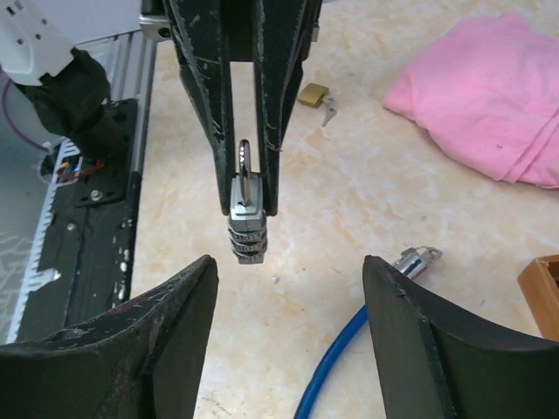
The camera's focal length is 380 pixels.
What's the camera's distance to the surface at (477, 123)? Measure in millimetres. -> ~422 millimetres
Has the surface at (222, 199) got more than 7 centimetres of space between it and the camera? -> yes
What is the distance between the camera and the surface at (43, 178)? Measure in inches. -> ~21.8 inches
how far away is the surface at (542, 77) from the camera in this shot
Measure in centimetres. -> ~45.7 centimetres
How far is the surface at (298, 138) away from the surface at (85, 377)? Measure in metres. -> ~0.473 metres
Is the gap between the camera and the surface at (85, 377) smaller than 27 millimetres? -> no
